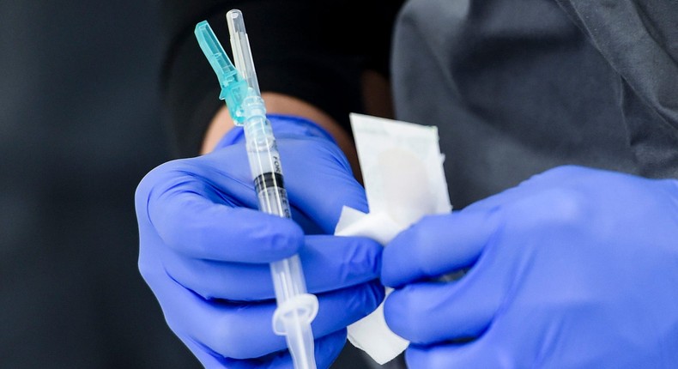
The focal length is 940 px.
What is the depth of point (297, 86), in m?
0.504
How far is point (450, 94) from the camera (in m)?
0.472
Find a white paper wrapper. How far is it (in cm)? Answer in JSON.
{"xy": [391, 204], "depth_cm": 35.2}
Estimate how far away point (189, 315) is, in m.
0.367
